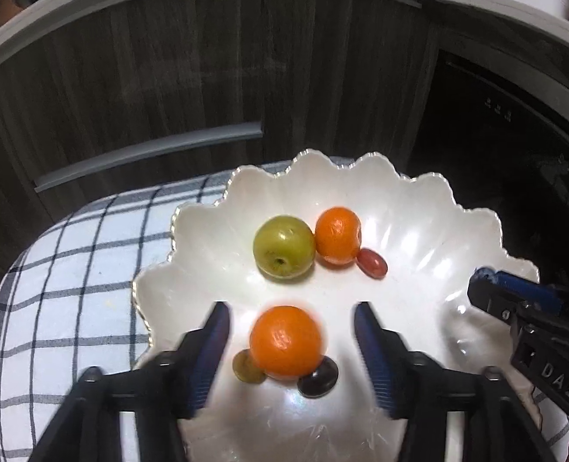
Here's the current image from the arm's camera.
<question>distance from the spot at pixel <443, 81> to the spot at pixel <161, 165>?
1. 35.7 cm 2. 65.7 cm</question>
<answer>2</answer>
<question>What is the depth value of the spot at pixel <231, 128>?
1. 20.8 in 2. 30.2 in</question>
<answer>1</answer>
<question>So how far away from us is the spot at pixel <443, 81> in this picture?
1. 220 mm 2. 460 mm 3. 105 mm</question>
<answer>2</answer>
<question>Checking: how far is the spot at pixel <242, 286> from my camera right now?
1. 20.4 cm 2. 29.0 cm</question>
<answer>1</answer>
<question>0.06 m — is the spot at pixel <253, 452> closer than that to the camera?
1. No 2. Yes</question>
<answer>1</answer>
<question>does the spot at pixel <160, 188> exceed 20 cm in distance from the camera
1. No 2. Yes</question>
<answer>2</answer>
